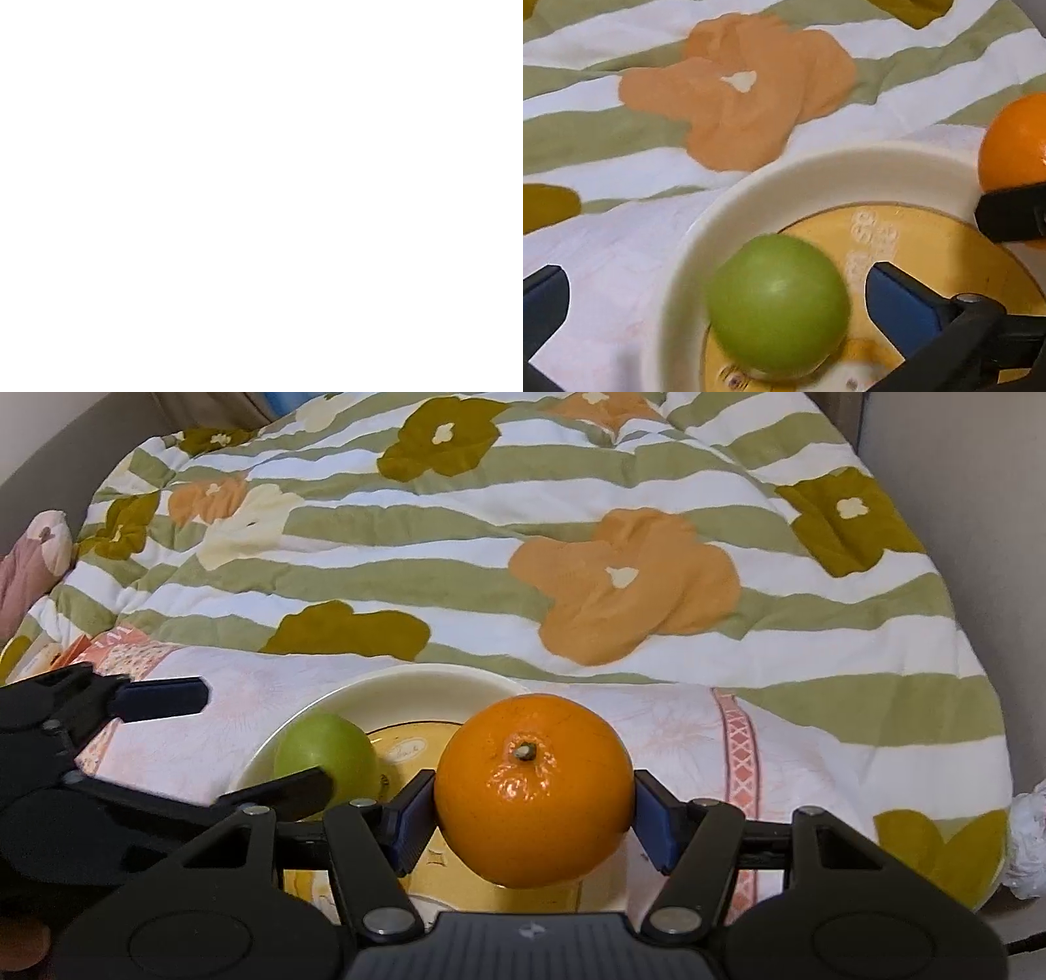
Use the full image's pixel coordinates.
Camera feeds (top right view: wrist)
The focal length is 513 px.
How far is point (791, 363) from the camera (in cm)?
16.9
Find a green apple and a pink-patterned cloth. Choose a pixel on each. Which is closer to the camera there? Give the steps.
Green apple: pixel (778, 307), depth: about 16.7 cm
Pink-patterned cloth: pixel (603, 249), depth: about 24.9 cm
Depths: 16.7 < 24.9
Closer to the camera: green apple
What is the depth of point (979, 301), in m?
0.098
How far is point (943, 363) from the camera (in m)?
0.075
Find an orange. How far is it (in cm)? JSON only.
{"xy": [1045, 146], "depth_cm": 14.6}
